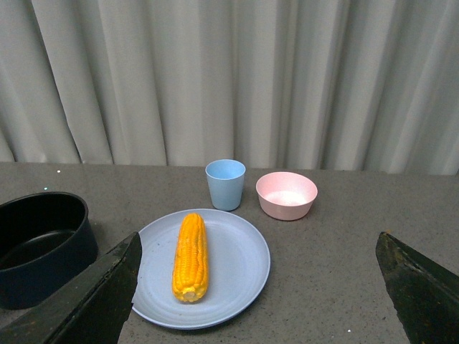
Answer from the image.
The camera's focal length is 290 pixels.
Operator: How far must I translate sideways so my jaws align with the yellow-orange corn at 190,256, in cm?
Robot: 6.4 cm left to line up with the yellow-orange corn at 190,256.
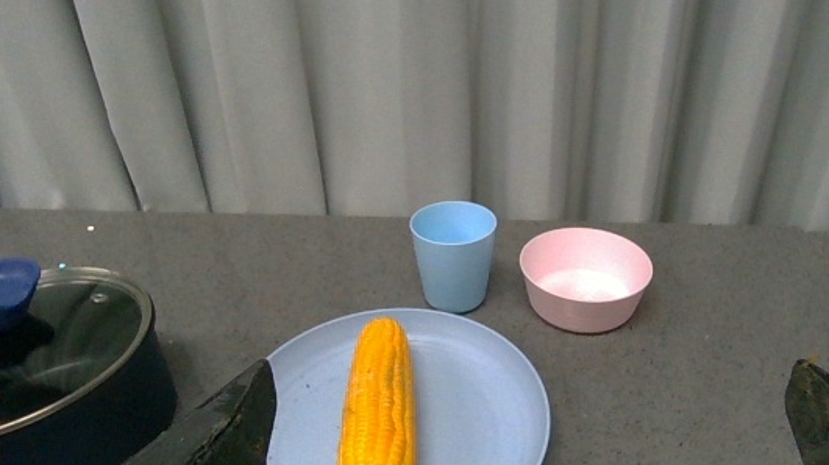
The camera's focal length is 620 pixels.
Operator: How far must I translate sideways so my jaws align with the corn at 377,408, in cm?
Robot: 6.8 cm left to line up with the corn at 377,408.
